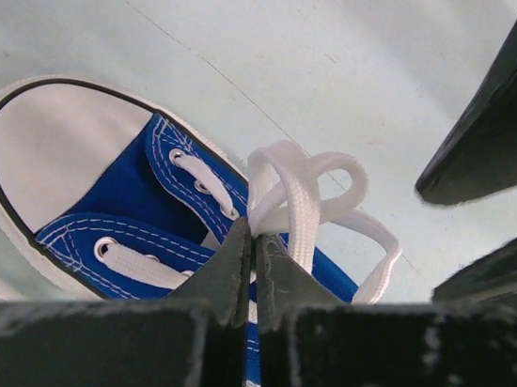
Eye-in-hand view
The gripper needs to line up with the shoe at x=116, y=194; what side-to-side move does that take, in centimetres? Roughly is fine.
5 centimetres to the left to line up with the shoe at x=116, y=194.

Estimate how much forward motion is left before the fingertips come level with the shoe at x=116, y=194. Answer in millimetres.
15 millimetres ahead.

